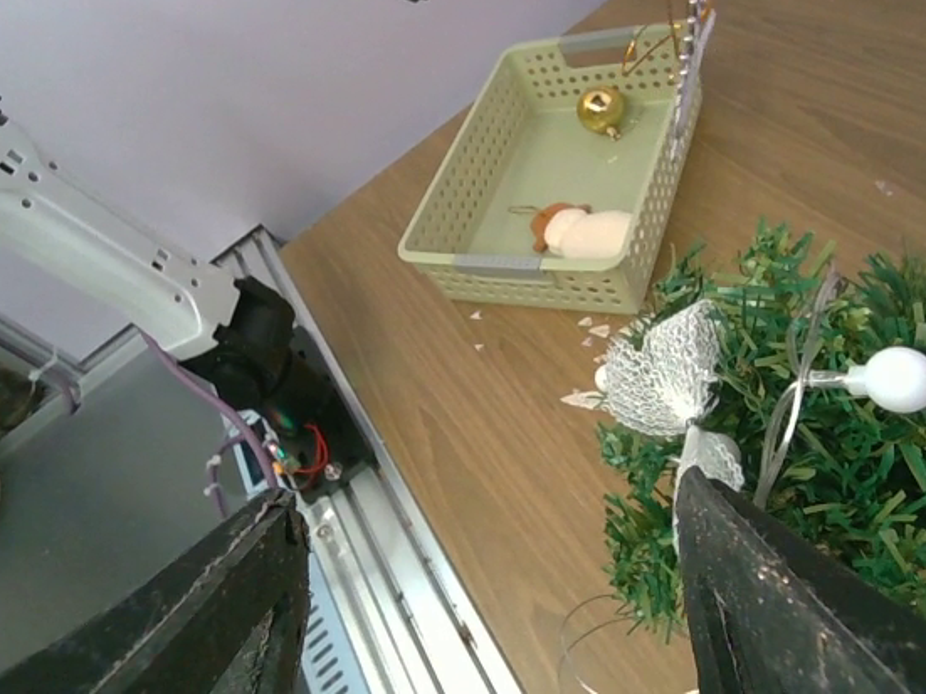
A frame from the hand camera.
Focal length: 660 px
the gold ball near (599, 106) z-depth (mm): 659
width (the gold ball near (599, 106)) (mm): 47
